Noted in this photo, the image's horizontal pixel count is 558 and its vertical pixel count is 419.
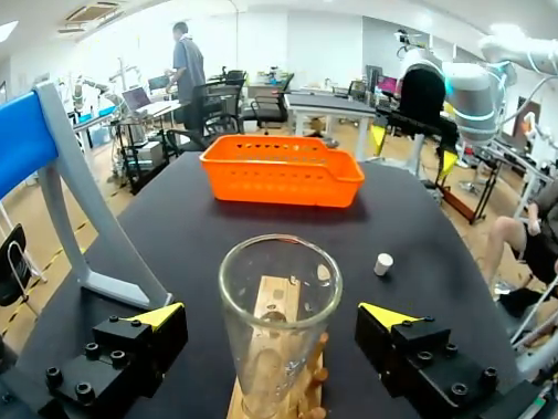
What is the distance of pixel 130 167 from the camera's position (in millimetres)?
2091

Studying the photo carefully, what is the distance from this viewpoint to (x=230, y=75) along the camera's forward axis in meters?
2.207

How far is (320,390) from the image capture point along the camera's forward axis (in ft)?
0.522

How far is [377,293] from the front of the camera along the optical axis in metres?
0.273

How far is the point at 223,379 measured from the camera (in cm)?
17.9

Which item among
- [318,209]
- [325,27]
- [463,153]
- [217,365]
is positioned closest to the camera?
[217,365]

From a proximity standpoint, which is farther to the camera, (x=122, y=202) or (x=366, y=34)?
(x=366, y=34)

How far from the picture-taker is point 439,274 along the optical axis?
294 mm

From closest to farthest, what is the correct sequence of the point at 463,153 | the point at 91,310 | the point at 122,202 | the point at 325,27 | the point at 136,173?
1. the point at 91,310
2. the point at 122,202
3. the point at 136,173
4. the point at 463,153
5. the point at 325,27

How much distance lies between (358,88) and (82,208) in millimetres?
4820

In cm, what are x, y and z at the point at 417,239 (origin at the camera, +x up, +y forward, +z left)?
(-5.0, 36.4, -24.6)

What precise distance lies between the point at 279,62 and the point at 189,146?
381.8cm

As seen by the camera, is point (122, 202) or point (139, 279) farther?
point (122, 202)

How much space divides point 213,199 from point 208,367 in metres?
0.316

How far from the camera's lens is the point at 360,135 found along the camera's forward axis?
5.857 feet

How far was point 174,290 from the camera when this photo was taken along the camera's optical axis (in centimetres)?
26.7

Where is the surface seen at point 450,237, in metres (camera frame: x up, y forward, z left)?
(-0.049, 0.370, -0.337)

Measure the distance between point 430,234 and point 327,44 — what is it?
5.056m

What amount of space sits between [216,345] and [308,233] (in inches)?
8.69

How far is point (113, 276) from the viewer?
0.271 metres

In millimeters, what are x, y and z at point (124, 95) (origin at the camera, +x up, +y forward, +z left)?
(1000, 1513, 1303)

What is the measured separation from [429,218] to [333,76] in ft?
16.043

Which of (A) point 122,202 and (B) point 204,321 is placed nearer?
(B) point 204,321
